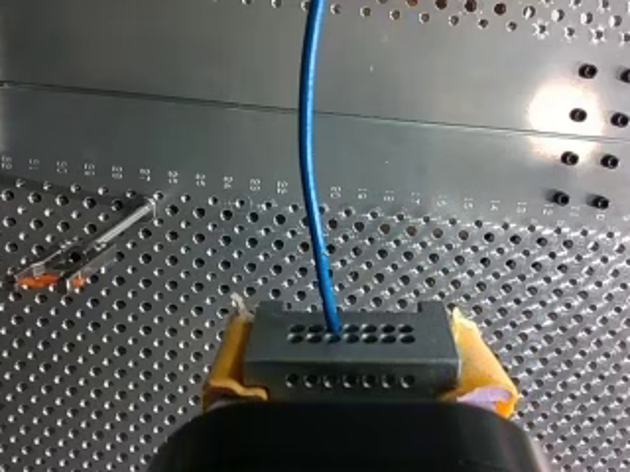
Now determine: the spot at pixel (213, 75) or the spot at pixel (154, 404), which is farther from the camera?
the spot at pixel (154, 404)
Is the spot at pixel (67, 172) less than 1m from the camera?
yes
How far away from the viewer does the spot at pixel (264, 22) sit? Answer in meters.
roughly 0.410m
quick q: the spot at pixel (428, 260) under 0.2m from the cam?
no
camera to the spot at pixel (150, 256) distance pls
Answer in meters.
roughly 0.462m
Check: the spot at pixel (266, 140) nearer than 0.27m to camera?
no
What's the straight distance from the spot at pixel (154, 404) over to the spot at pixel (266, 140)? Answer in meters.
roughly 0.239m
